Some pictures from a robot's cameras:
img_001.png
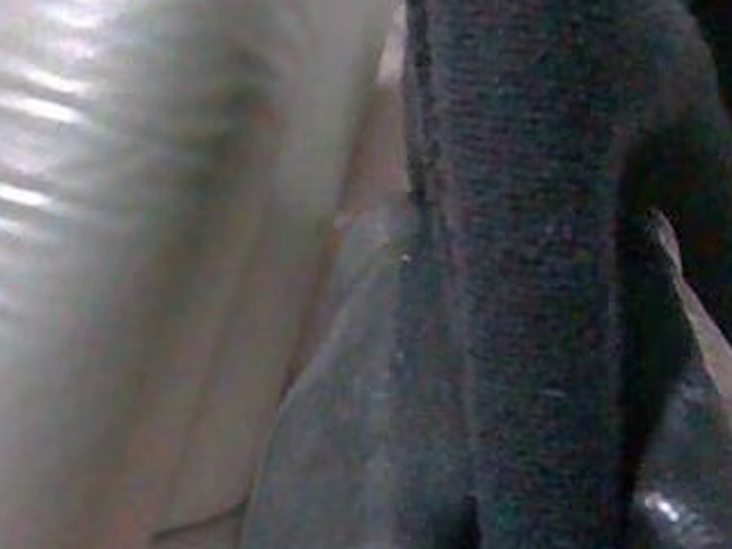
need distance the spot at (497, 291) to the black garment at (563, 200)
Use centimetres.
0.7

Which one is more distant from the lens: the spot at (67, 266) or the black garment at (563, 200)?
spot at (67, 266)

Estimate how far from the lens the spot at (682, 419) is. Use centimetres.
6.2

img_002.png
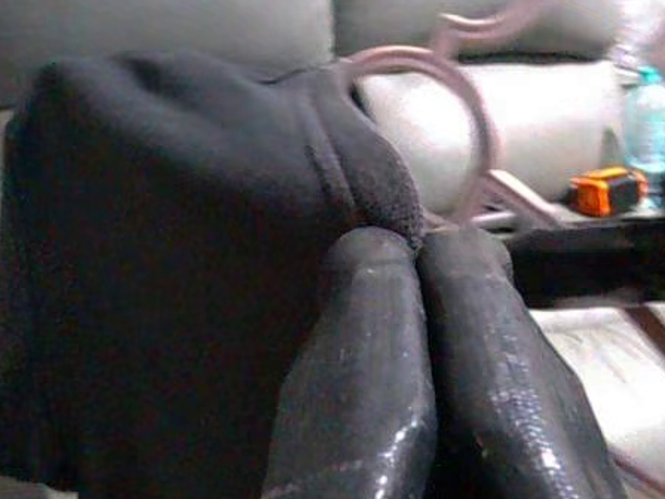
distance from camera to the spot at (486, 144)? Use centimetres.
20.3

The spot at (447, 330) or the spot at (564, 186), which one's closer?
spot at (447, 330)

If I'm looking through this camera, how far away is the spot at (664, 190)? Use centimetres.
18.5

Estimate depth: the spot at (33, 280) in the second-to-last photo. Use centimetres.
48.1

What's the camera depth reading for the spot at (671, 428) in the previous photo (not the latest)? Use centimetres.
6.1

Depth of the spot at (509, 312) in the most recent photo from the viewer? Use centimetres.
6.3

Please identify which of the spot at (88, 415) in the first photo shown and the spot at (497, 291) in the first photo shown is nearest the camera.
spot at (497, 291) in the first photo shown

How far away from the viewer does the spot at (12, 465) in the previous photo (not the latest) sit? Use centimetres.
49.0

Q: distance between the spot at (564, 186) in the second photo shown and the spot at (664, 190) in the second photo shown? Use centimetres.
85.8

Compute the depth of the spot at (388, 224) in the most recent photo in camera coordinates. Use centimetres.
9.1

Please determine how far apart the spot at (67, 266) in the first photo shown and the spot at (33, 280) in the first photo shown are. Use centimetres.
1.8

